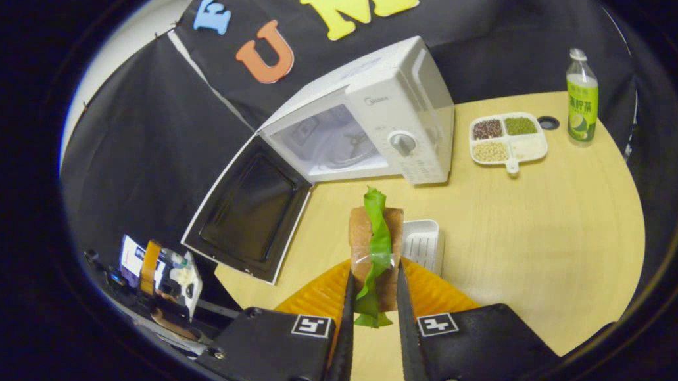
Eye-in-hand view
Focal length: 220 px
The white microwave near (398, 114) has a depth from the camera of 10.3 inches.
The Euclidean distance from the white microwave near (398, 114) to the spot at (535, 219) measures 10.7 inches.
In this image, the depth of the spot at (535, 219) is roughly 7.9 inches.
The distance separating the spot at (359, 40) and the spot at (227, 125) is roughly 31.0 inches.
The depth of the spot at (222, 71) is 27.0 inches.
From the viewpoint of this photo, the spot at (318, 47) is 23.5 inches away.
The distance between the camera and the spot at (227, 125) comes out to 36.9 inches.
